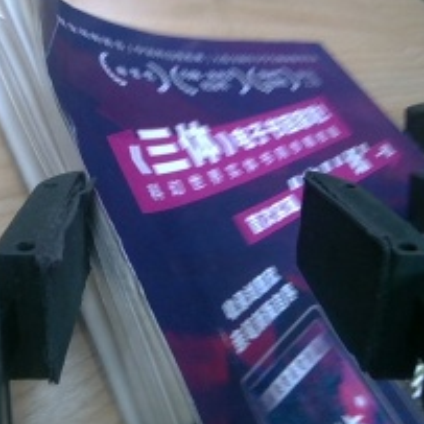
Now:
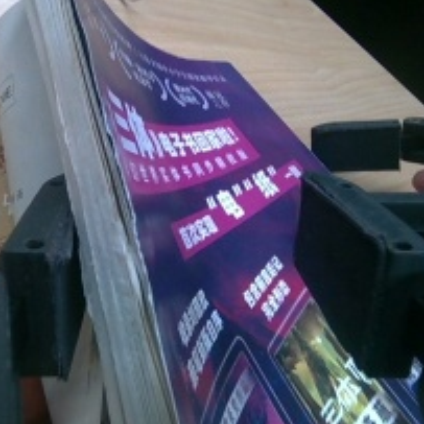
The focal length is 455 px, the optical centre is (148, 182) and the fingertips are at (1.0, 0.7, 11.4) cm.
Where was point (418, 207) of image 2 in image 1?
out of view
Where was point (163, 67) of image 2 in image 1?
[248, 58]
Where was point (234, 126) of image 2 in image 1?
[327, 102]
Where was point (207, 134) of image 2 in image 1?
[295, 116]
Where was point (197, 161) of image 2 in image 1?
[281, 145]
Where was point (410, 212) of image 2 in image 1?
out of view
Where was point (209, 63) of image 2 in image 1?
[299, 44]
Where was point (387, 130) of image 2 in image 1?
out of view
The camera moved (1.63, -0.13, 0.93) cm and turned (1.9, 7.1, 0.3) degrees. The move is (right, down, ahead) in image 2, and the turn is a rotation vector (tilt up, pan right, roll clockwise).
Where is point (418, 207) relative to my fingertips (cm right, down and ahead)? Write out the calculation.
Same point in image 1: out of view, so can't triangulate
Estimated depth ≈ 15.5 cm
Right of the camera = (x − centre x) × depth / focal length = (418 − 148) × 15.5 / 455 = 9.2 cm
Down from the camera = (y − centre y) × depth / focal length = (207 − 182) × 15.5 / 455 = 0.9 cm
From the fingertips = (right, down, depth) − fingertips = (9.2, 0.9, 15.5) − (1.0, 0.7, 11.4) = (8.2, 0.2, 4.1) cm
Between the fingers? no
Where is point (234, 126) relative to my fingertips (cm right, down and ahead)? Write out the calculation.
Same point in image 1: (327, 102)
Lens distortion: small
Without the rotation = (327, 102) rotated by (-1.9, -7.1, -0.3) degrees = (264, 120)
Parallax in x = 264 − 234 = 30 px
Pixels from centre = 264 − 148 = 116 px
Depth = (focal length × move right − pixels from centre × move ahead) / parallax = (455 × 1.63 − 116 × 0.93) / 30 = (741.65 − 107.88) / 30 = 633.77 / 30 = 21.1 cm
Right of the camera = (x − centre x) × depth / focal length = (234 − 148) × 21.1 / 455 = 4.0 cm
Down from the camera = (y − centre y) × depth / focal length = (126 − 182) × 21.1 / 455 = -2.6 cm
From the fingertips = (right, down, depth) − fingertips = (4.0, -2.6, 21.1) − (1.0, 0.7, 11.4) = (3.0, -3.3, 9.7) cm
Between the fingers? no
